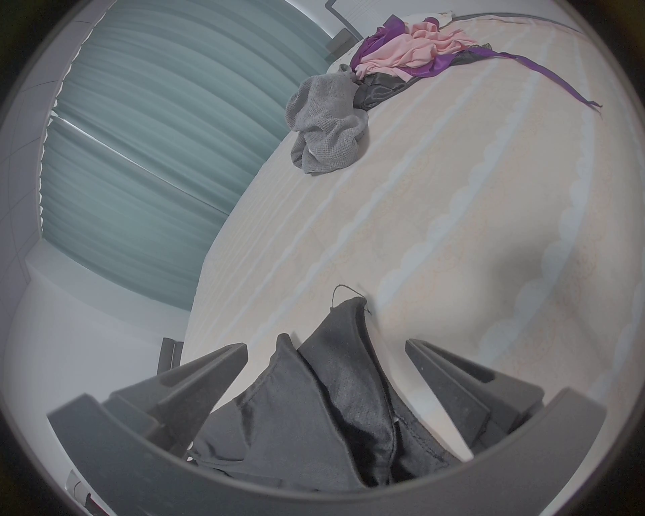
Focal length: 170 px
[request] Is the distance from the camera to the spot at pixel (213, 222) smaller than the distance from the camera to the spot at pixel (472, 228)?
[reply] No.
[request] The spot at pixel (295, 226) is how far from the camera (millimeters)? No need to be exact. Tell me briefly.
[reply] Somewhere near 274 millimeters.
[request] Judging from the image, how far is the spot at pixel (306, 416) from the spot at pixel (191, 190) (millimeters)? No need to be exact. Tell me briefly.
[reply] Best guess: 1688 millimeters.
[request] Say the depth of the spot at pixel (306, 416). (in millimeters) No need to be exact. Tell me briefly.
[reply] Estimated at 112 millimeters.
